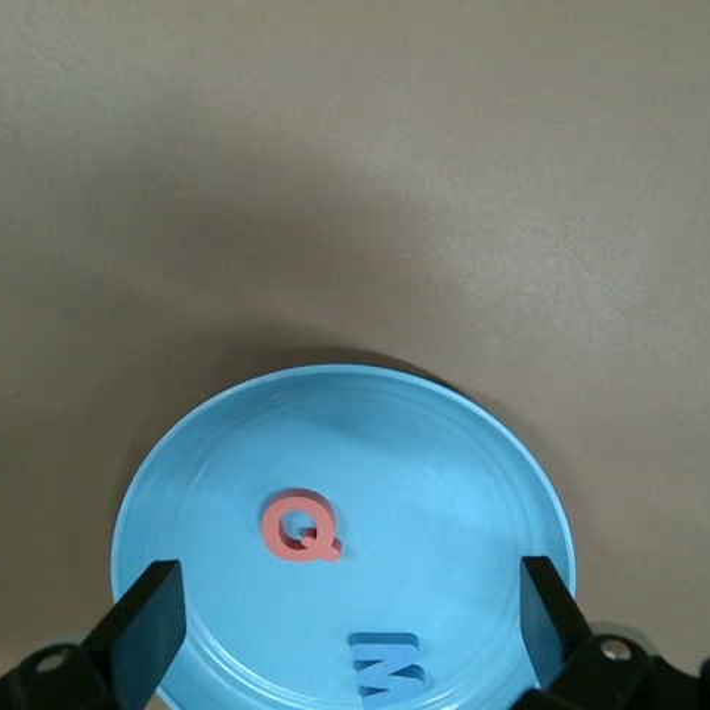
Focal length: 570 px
How should I move — left/right, up/down — so the gripper aims at the blue zigzag letter in centimeters? Positive means left and down.
Answer: [-0.9, 9.1]
Which direction and how far sideways to align the fingertips with the blue plate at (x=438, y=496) in centimeters? Positive means left.
Answer: -3.3
What is the forward (approach-axis) distance from the jaw tips to the blue plate in centimeters?
Answer: 8.9
